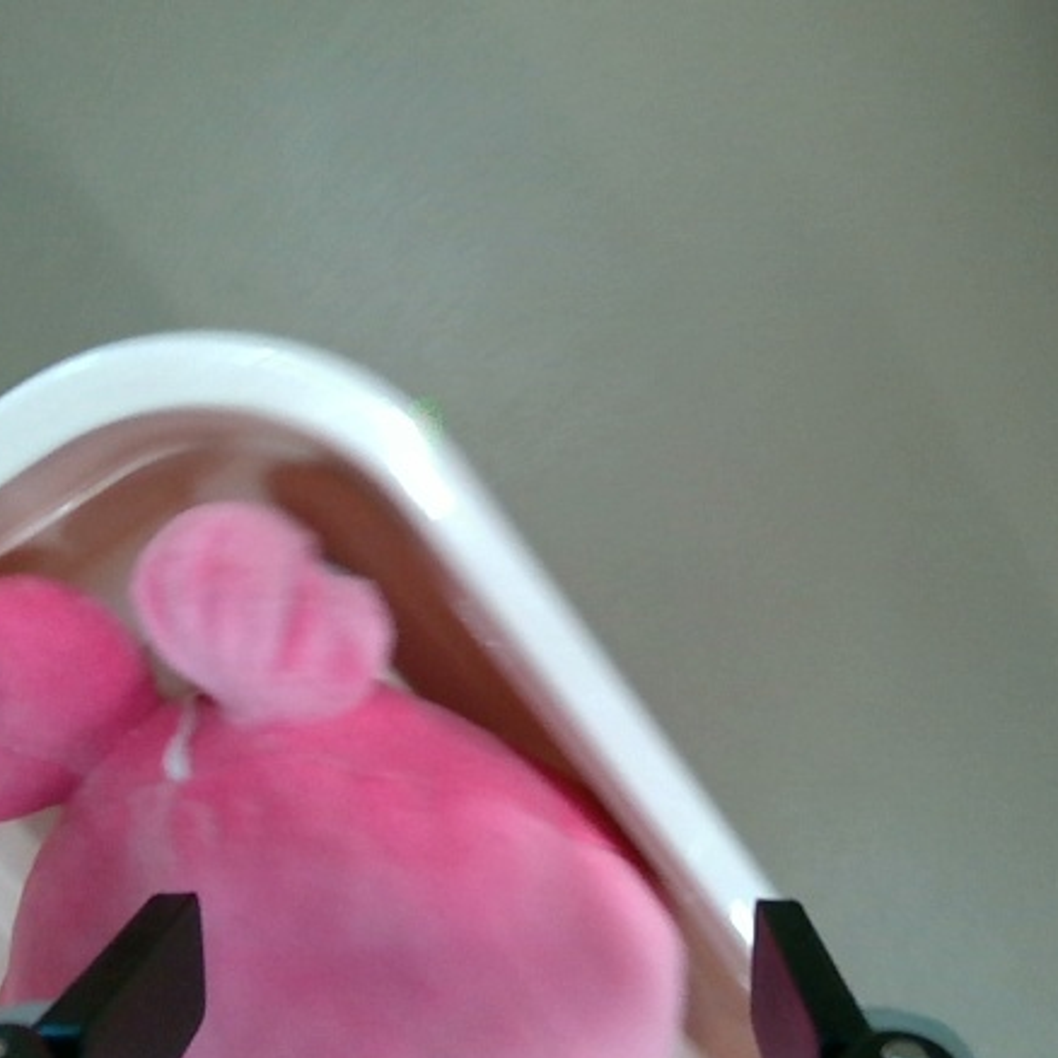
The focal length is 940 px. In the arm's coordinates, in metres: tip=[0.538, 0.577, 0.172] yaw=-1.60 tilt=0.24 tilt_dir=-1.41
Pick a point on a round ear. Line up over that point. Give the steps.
Round ear: at (254, 607)
Spot straight below the gripper: (450, 835)
Gap right in the image ≈ -0.042 m
Gap up in the image ≈ 0.051 m
Image right, in the arm's axes = (cos(yaw), sin(yaw)) = (cos(-1.60), sin(-1.60)) = (-0.029, -1.000)
Image up, in the arm's axes = (-sin(yaw), cos(yaw)) = (1.000, -0.029)
Move = gap right · image right + gap up · image up = -0.042 · (-0.029, -1.000) + 0.051 · (1.000, -0.029) = (0.052, 0.041) m
New position = tip + move = (0.538, 0.577) + (0.052, 0.041) = (0.590, 0.618) m
Distance to move = √(0.052² + 0.041²) = 0.066 m
Lined up already (within 0.02 m)? 0.066 ≥ 0.02, so no
